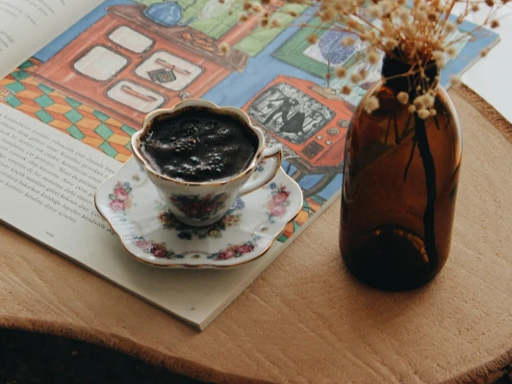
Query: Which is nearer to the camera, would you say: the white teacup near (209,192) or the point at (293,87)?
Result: The white teacup near (209,192)
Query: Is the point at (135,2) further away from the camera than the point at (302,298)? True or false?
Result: True
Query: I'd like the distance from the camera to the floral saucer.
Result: Approximately 27.4 inches
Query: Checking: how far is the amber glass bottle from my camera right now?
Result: Approximately 25.7 inches
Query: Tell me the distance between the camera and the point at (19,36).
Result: Approximately 32.9 inches
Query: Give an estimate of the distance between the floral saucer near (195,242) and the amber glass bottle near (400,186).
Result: Approximately 4.5 inches
